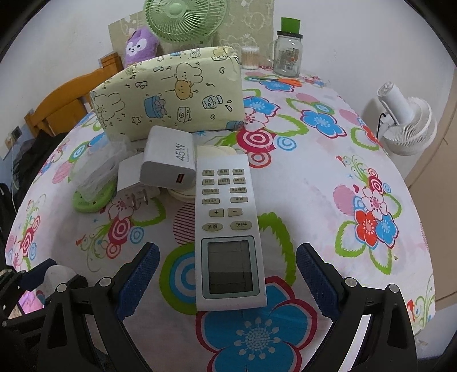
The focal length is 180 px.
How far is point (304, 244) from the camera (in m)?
0.101
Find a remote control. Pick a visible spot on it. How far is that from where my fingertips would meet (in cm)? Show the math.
Where the fingertips would meet: pixel (228, 244), depth ≈ 12.9 cm
Remote control: pixel (228, 229), depth ≈ 11.5 cm
Forward = object depth - fingertip depth = 11.5 - 12.9 = -1.4 cm
Right of the fingertips ≈ 0.0 cm
Down from the fingertips ≈ -1.4 cm
Total distance = √(forward² + right² + down²) = √((-1.4)² + 0.0² + (-1.4)²) = 2.0 cm
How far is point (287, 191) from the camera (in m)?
0.161
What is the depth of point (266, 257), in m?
0.126
